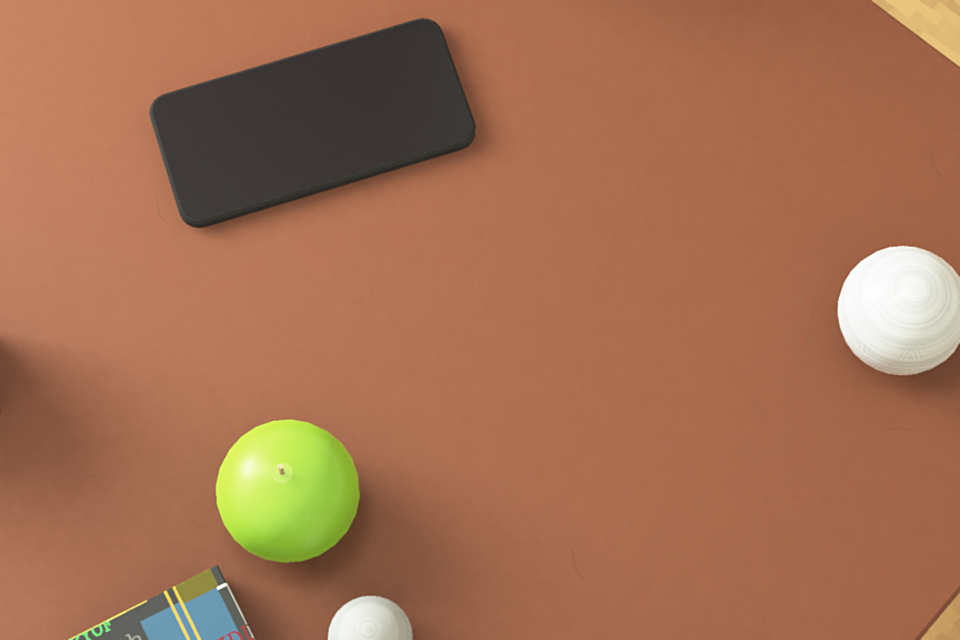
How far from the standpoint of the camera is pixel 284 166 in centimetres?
119.5

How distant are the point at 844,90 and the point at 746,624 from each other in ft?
0.95

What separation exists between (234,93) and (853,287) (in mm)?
335

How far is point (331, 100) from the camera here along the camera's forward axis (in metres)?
1.21

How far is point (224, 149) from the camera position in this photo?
1198 mm

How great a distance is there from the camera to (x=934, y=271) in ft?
3.66

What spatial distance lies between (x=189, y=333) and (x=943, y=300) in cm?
37.3

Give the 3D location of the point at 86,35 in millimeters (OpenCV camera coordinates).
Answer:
(-208, -150, 1231)

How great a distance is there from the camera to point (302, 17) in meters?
1.23

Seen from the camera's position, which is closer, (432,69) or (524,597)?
(524,597)

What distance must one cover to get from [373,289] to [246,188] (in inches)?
3.31

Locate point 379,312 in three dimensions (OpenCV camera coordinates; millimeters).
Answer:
(-51, -4, 1176)

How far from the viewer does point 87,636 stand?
1.09m

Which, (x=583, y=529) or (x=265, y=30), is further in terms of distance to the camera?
(x=265, y=30)

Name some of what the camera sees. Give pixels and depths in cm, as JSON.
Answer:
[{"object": "ball", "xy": [901, 310], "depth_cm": 110.9}]

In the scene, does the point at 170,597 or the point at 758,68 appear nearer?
the point at 170,597

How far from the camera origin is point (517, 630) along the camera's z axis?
3.673 feet

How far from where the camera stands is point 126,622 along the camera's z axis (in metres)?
1.09
